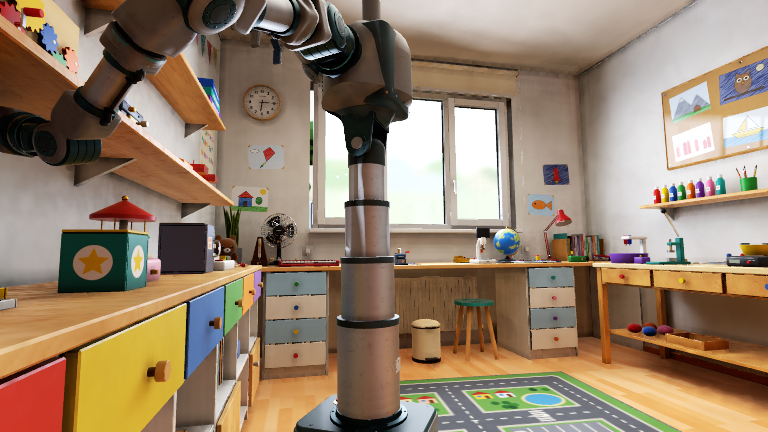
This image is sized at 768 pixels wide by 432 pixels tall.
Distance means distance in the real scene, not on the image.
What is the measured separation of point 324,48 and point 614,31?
3265mm

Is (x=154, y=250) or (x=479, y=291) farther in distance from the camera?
(x=479, y=291)

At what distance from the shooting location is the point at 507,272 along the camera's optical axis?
3235mm

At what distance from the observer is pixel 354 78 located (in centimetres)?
92.9

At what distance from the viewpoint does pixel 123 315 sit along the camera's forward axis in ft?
1.583

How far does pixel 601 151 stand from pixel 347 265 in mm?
3467

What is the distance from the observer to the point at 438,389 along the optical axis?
2.302m

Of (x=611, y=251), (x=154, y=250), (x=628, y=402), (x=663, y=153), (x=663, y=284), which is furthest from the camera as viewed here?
(x=611, y=251)

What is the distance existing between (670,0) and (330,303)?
337.8cm

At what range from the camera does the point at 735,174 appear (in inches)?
99.01

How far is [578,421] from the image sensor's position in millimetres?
1853

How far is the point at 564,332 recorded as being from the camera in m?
2.984

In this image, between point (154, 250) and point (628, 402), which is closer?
point (154, 250)

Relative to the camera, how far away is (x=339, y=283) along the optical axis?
323.5cm

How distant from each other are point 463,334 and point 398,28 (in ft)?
8.585

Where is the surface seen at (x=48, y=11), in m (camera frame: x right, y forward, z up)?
(-0.655, 0.762, 0.400)

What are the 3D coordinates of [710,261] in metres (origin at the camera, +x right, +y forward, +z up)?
(2.228, 2.660, -0.310)

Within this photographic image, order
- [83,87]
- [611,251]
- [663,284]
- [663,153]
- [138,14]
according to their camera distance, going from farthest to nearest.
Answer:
[611,251], [663,153], [663,284], [83,87], [138,14]

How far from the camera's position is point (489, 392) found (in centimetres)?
224.6

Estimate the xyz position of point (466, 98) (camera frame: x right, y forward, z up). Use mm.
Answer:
(781, 3690, 1112)

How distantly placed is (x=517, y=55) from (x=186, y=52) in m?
2.727

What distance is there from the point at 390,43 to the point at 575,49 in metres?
3.165

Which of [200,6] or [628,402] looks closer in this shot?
[200,6]
